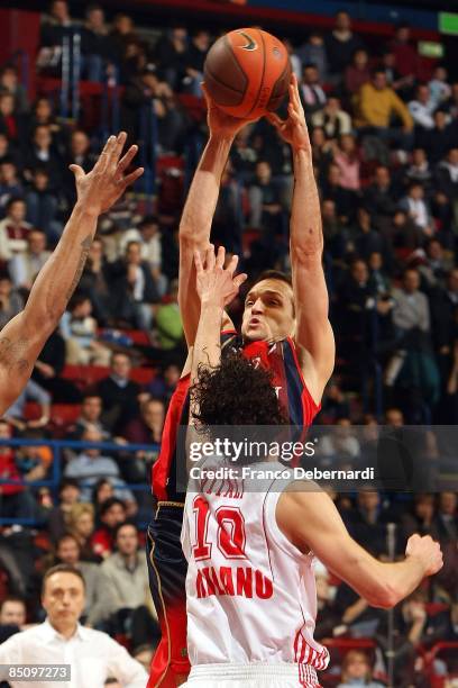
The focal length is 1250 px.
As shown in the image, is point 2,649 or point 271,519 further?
point 2,649

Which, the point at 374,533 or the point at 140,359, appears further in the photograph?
the point at 140,359

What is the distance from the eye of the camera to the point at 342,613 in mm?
8008

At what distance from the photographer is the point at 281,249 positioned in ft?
40.7

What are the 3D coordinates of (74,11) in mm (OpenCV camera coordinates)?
(-2014, -4329, 16359)

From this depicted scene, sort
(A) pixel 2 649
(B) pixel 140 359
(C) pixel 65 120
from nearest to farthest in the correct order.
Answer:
(A) pixel 2 649
(B) pixel 140 359
(C) pixel 65 120

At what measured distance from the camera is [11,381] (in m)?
3.73

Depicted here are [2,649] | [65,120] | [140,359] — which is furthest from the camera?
[65,120]

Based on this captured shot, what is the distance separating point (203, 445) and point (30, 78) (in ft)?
39.2

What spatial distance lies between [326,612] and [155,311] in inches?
160

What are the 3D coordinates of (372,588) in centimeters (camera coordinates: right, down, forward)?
(38, 66, 337)

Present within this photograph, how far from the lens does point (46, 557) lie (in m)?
8.18

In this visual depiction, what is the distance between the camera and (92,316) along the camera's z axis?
11.1 m

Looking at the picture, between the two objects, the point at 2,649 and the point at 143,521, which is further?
the point at 143,521

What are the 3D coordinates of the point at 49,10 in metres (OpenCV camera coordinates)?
(-2.23, -4.14, 15.59)

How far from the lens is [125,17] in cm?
1400

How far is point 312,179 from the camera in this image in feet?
15.7

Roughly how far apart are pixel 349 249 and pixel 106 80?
10.6ft

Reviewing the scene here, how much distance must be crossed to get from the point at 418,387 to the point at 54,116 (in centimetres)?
456

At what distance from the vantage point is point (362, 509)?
9648mm

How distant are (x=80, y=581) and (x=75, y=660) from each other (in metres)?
0.39

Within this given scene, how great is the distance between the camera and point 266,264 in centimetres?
1196

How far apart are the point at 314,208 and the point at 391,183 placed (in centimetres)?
964
